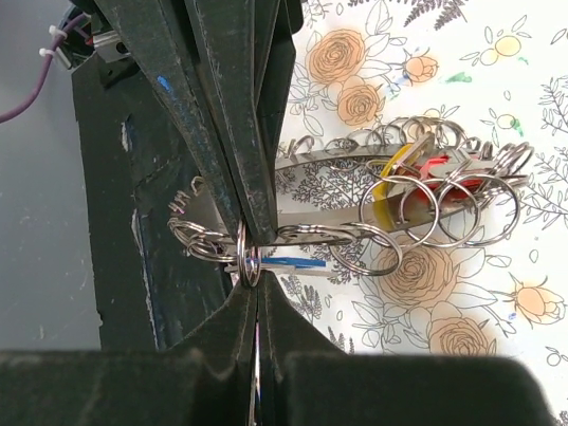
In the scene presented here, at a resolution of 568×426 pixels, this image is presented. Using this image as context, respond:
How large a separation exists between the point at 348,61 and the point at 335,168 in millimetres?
72

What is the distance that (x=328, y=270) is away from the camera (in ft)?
0.785

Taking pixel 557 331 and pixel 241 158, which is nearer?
pixel 241 158

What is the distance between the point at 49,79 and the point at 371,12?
0.358m

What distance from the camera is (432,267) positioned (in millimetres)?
214

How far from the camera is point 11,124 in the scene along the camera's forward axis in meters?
0.459

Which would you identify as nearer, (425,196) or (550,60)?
(425,196)

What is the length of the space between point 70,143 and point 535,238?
0.387m

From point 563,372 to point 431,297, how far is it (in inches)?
2.39

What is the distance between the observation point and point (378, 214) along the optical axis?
20.0 centimetres

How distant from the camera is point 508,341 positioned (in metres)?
0.191

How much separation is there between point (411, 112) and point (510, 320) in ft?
0.397

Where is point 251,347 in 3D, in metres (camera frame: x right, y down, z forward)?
(-0.006, 0.026, 0.080)

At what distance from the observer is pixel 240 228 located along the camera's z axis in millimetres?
117

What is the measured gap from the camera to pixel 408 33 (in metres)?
0.255

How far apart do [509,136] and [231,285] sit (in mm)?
180

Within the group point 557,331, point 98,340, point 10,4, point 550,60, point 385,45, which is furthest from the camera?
point 10,4

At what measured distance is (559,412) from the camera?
0.577ft

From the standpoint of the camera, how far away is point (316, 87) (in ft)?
0.904

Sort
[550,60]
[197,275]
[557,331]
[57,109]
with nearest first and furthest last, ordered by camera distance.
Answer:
[557,331] → [550,60] → [197,275] → [57,109]

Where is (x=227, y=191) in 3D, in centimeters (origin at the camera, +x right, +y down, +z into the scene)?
(-1.5, -0.6, 11.3)

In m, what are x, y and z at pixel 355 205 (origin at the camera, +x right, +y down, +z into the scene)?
(0.041, -0.004, 0.241)

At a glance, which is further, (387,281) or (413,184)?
(387,281)
